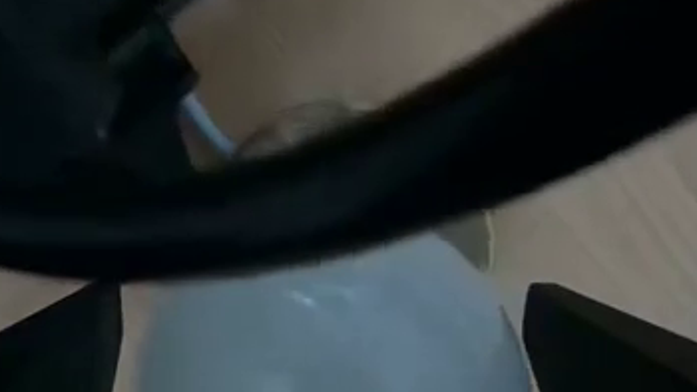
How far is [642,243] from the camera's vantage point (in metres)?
0.236

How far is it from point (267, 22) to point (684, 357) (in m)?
0.179

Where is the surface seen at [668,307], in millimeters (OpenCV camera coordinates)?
(108, 38, 238)

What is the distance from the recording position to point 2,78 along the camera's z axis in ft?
0.349

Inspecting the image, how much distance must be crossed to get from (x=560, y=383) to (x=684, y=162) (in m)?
0.160

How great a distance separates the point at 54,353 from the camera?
0.249ft

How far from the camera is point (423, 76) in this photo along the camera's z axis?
0.229 meters

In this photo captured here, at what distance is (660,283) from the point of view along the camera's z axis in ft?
0.779

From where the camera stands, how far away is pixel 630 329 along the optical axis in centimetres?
9.0

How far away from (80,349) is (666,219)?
20.8cm

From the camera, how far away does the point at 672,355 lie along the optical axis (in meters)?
0.082

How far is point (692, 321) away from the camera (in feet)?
0.784

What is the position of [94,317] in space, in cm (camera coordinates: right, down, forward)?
(-3.6, 1.7, 8.8)

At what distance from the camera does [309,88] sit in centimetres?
23.0

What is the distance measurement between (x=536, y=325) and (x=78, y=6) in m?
0.094

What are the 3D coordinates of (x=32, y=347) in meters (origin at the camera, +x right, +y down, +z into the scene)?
(-0.038, 0.018, 0.074)
